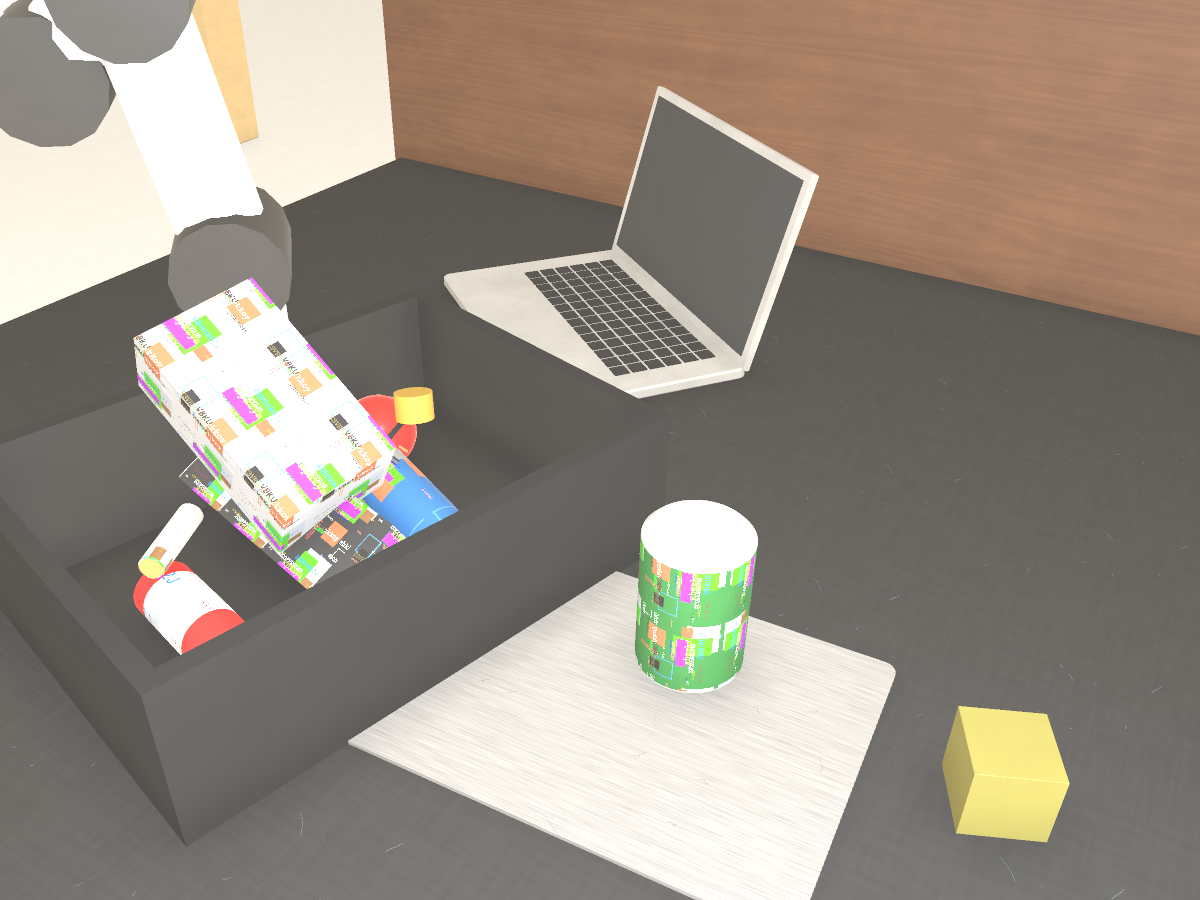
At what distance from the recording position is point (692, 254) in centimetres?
115.4

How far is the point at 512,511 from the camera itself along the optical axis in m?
0.69

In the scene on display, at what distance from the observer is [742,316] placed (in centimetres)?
106.9

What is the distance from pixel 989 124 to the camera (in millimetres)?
1184

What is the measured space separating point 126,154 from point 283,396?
11.069 ft

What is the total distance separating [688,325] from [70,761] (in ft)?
2.36

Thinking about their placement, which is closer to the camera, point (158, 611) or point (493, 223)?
point (158, 611)

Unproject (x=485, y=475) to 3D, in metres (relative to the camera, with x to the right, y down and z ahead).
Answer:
(-0.098, 0.022, 0.917)

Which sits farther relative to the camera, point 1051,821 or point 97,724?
point 97,724

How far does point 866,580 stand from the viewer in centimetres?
81.5

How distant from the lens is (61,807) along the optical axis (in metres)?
0.63

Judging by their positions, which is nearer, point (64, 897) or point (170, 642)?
point (64, 897)

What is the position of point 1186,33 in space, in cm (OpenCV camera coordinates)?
(57.6, -40.9, 105.3)

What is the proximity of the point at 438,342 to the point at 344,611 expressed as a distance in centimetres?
37.3

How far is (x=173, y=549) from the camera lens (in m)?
0.74

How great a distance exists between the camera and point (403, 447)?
890mm

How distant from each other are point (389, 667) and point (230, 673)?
0.12 meters
